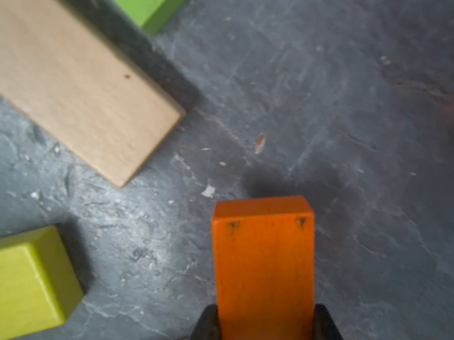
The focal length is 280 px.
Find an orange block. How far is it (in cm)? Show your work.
Location: (261, 229)
Edge pixels: (218, 312), (313, 312)
Size in pixels = 313 - 218 = 95 px
True size ~ 2.9 cm
Depth = focal length * true size / size in pixels = 280 * 2.9 / 95 = 8.5 cm
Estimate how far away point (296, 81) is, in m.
0.104
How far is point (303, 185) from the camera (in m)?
0.112
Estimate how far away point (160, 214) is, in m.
0.108
